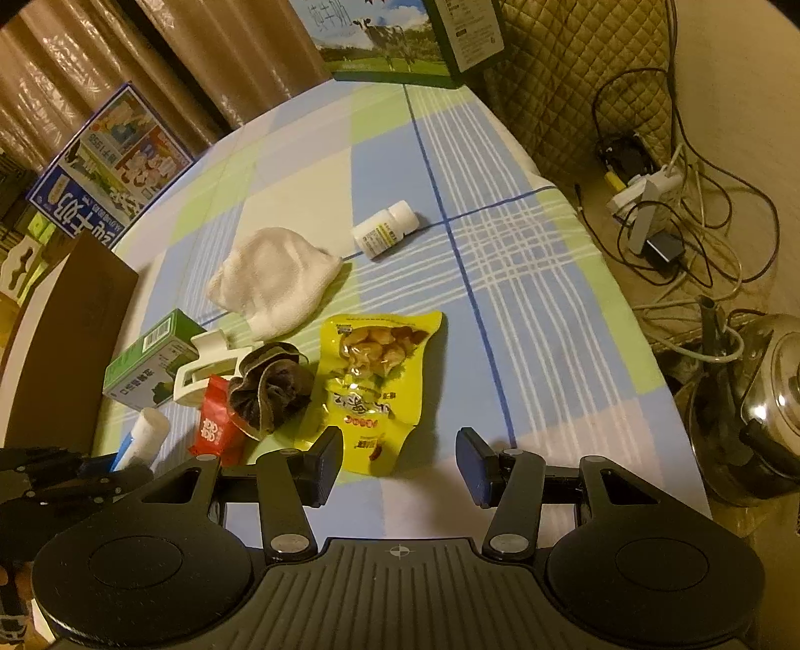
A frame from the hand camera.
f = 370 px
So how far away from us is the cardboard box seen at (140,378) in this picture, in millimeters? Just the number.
260
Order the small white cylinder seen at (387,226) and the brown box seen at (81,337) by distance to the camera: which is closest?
small white cylinder
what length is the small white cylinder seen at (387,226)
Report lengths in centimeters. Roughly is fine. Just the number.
5
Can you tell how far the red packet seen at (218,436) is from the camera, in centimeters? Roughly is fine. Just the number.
22
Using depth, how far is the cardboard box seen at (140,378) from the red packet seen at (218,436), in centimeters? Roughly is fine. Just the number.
11
